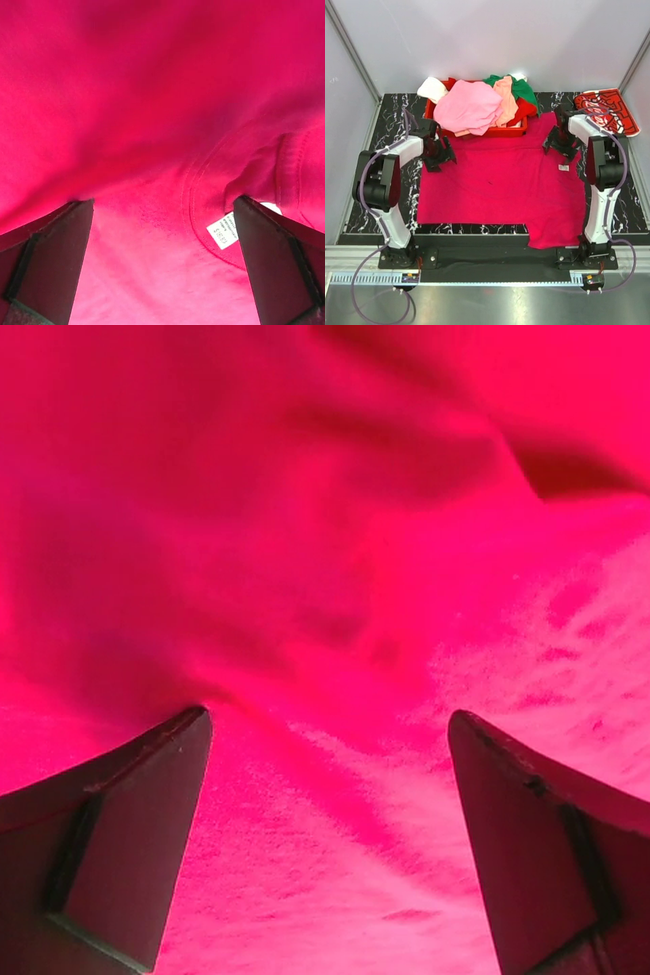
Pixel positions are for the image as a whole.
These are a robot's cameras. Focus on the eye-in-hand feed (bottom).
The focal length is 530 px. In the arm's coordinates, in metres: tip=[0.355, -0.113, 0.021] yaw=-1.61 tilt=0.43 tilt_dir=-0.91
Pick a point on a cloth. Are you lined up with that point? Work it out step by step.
Cloth: at (329, 718)
Spot straight below the gripper: (312, 699)
Error right in the image ≈ 0.005 m
Error up in the image ≈ -0.010 m
Image right, in the arm's axes = (cos(yaw), sin(yaw)) = (cos(-1.61), sin(-1.61)) = (-0.039, -0.999)
Image up, in the arm's axes = (-sin(yaw), cos(yaw)) = (0.999, -0.039)
Move = error right * image right + error up * image up = 0.005 * (-0.039, -0.999) + (-0.010) * (0.999, -0.039) = (-0.010, -0.005) m
New position = tip + move = (0.355, -0.113) + (-0.010, -0.005) = (0.345, -0.118) m
Length of the move = sqrt((-0.010)^2 + (-0.005)^2) = 0.011 m
Lined up (within 0.02 m)? 0.011 < 0.02, so yes
